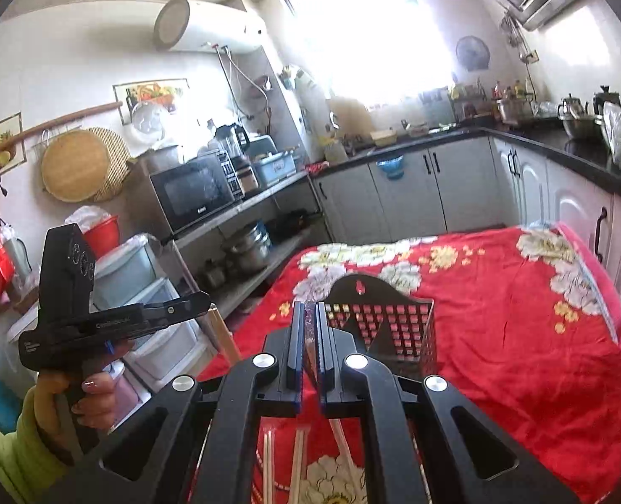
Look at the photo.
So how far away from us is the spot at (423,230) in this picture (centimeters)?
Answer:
approximately 163.7 centimeters
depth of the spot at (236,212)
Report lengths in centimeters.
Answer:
approximately 115.8 centimeters
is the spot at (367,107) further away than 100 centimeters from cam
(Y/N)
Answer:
Y
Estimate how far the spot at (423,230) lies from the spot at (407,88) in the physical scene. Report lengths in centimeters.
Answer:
approximately 119.6 centimeters
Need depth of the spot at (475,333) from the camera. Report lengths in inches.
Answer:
approximately 11.9 inches
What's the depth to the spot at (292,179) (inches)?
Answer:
approximately 61.4 inches
